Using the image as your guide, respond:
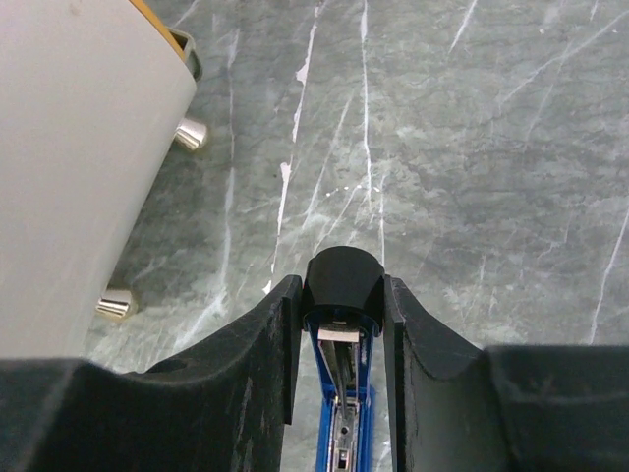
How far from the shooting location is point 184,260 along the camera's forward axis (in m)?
0.309

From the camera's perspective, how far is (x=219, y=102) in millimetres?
324

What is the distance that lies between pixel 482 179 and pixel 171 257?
0.726 ft

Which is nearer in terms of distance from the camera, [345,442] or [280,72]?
[345,442]

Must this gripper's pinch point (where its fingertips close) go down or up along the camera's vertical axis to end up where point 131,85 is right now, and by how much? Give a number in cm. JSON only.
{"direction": "up", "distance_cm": 8.3}

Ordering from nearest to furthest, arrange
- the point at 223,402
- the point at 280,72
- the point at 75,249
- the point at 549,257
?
the point at 223,402 → the point at 75,249 → the point at 549,257 → the point at 280,72

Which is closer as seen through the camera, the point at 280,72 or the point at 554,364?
the point at 554,364

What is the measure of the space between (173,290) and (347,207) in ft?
0.437

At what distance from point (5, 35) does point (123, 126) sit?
0.058 meters

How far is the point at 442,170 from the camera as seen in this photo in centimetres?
28.3

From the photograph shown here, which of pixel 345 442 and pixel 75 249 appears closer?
pixel 75 249

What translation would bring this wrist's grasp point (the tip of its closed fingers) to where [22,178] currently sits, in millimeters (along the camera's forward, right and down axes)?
(11, -113, -38)

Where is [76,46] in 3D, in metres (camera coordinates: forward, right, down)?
(0.162, -0.085, -0.068)

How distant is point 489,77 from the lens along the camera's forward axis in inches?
11.28

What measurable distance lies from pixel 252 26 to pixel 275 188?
13.1 centimetres

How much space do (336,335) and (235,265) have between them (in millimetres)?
179

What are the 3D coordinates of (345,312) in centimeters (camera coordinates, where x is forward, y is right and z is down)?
(13.0, 1.0, 2.3)

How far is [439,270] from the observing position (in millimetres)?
272

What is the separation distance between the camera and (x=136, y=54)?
7.36 inches

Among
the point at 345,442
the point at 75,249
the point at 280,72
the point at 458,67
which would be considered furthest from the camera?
the point at 280,72

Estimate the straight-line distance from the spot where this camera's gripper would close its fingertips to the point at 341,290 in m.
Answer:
0.019

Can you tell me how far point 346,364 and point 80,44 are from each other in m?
0.150

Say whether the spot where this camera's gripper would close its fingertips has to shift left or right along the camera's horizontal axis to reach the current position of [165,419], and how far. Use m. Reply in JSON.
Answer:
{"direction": "left", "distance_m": 0.028}

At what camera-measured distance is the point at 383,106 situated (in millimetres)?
299

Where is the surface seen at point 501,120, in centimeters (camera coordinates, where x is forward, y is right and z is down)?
(28.0, 12.9, -7.9)

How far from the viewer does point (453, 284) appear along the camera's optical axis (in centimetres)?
26.9

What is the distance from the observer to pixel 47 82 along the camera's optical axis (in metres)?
0.157
